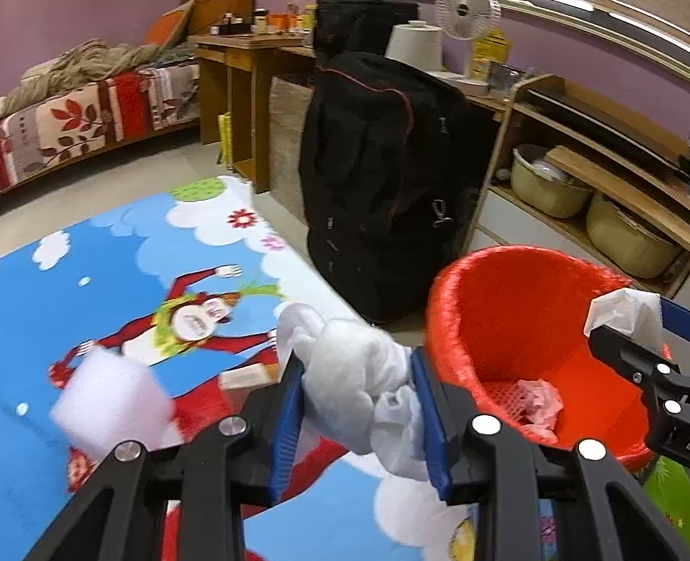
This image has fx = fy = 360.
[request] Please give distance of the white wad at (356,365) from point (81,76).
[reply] 288 centimetres or so.
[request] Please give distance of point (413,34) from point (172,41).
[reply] 243 centimetres or so.
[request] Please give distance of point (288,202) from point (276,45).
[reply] 67 centimetres or so.
